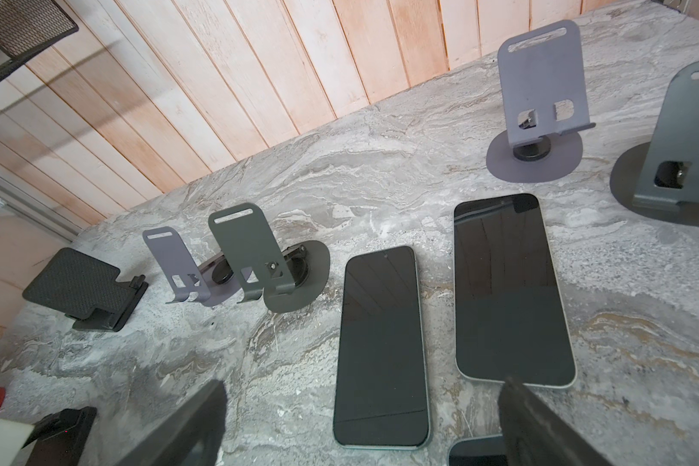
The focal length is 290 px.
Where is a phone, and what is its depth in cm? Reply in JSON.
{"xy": [380, 411], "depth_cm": 20.2}
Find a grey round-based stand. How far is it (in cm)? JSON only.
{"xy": [514, 169], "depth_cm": 28.8}
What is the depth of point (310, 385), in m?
0.241
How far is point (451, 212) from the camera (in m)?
0.289
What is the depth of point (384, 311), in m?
0.244
